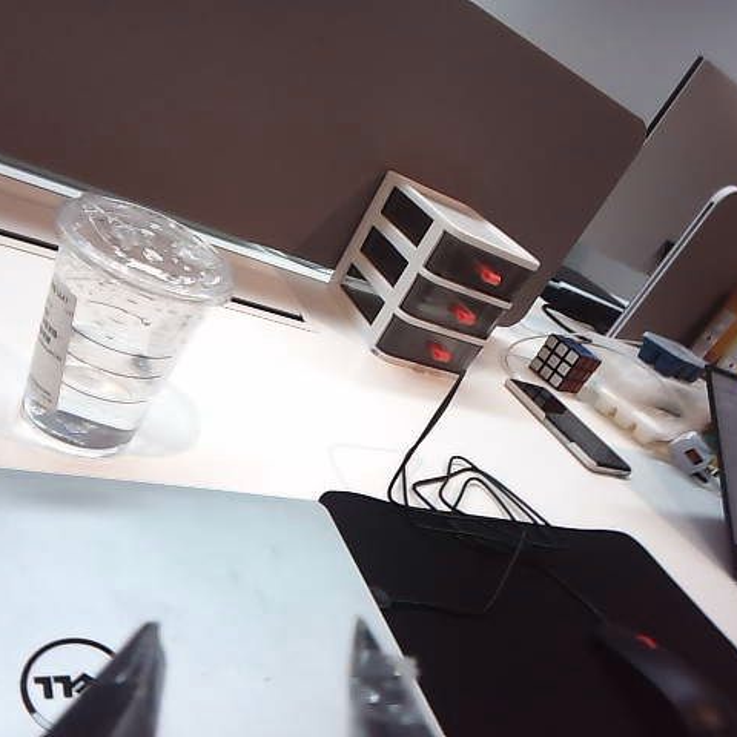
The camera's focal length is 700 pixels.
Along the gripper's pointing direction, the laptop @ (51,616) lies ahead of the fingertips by 12.4 centimeters.
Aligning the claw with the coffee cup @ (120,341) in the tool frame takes 9.3 centimeters to the left and 7.3 centimeters down.
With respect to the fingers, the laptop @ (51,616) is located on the left.
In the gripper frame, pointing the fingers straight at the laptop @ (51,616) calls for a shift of 9.7 centimeters to the left and 13.4 centimeters down.
